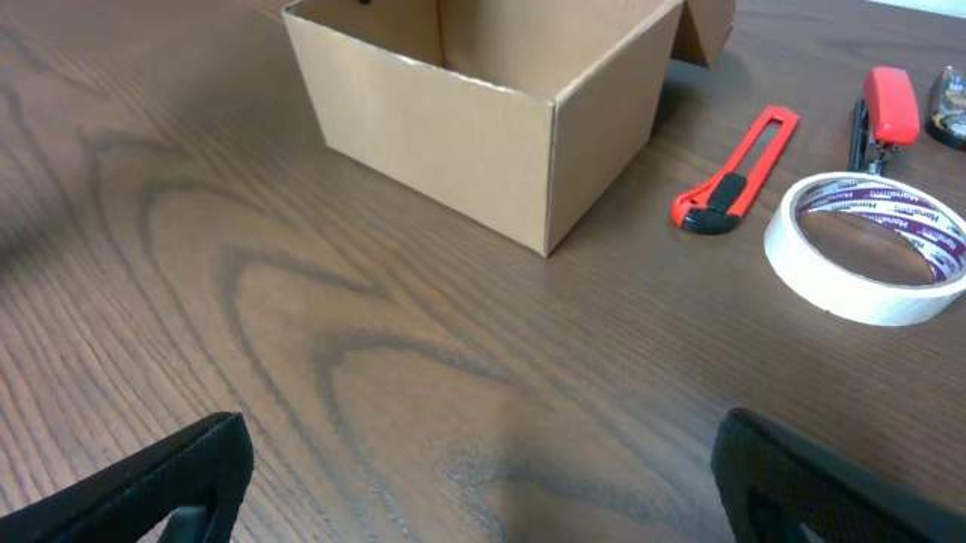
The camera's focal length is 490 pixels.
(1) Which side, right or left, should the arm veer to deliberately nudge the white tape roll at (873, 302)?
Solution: right
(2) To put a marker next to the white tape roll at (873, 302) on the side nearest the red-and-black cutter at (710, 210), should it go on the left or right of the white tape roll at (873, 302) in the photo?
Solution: left
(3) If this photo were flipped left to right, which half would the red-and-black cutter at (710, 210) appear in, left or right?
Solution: left
